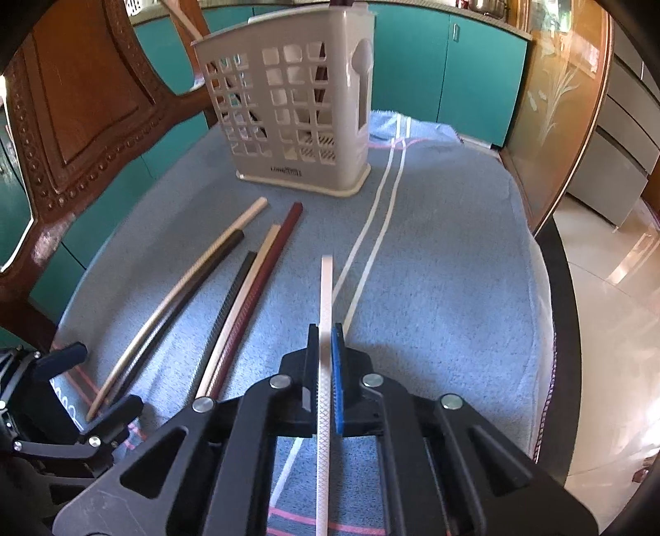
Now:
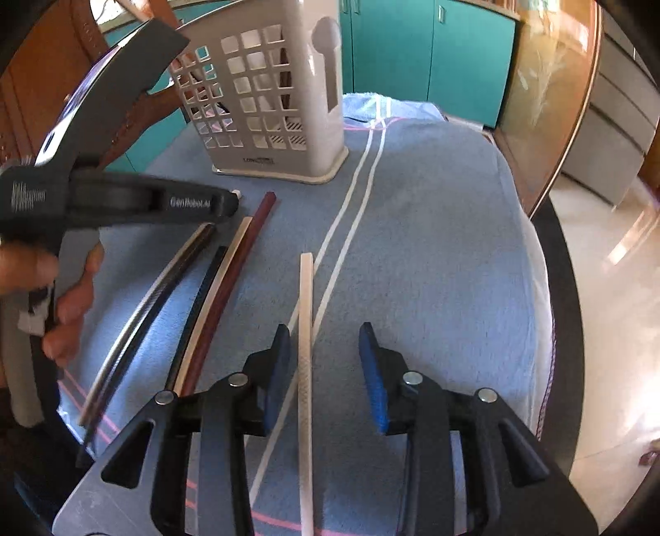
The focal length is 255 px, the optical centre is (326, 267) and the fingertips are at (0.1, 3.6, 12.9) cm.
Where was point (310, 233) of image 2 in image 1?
[337, 245]
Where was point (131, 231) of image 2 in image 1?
[153, 232]
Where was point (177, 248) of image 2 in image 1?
[203, 251]
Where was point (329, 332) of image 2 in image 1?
[355, 337]
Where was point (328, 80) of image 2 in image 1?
[360, 100]
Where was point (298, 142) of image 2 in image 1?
[327, 156]
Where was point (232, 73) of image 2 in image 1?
[269, 84]
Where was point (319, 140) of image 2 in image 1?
[348, 156]
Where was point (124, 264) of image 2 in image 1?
[146, 263]
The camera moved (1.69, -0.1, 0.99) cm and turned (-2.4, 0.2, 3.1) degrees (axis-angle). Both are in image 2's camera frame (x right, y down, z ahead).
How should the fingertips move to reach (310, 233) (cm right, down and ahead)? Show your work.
Match in image 1: (337, 245)
Lens distortion: small
With the camera's turn undone = (337, 245) rotated by (2.4, -0.2, -3.1) degrees = (335, 234)
Shift in x = 335 − 310 = 25 px
Pixels from centre = 335 − 326 = 9 px
Depth = (focal length × move right − pixels from centre × move ahead) ÷ shift = (255 × 1.69 − 9 × 0.99) ÷ 25 = (430.95 − 8.91) ÷ 25 = 422.04 ÷ 25 = 16.9 cm
Right of the camera = (x − centre x) × depth ÷ focal length = (310 − 326) × 16.9 ÷ 255 = -1.1 cm
Down from the camera = (y − centre y) × depth ÷ focal length = (233 − 267) × 16.9 ÷ 255 = -2.3 cm
Offset = (right, down, depth) − fingertips = (-1.1, -2.3, 16.9) − (0.1, 3.6, 12.9) = (-1.2, -5.9, 4.0) cm
If I closed now, would that point be between the fingertips? no
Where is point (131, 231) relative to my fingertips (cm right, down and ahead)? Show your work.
Match in image 1: (153, 232)
Lens distortion: too large to triangulate
Estimated depth ≈ 19.4 cm
Right of the camera ≈ -19.2 cm
Down from the camera ≈ -3.5 cm
Offset = (right, down, depth) − fingertips = (-19.2, -3.5, 19.4) − (0.1, 3.6, 12.9) = (-19.3, -7.1, 6.5) cm
If I closed now, would that point be between the fingertips? no
